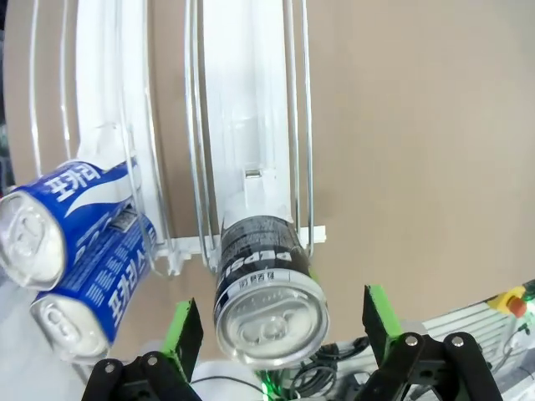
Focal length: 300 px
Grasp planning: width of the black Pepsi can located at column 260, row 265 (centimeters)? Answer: roughly 5.0 centimeters
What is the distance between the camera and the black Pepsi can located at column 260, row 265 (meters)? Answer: roughly 0.140 meters
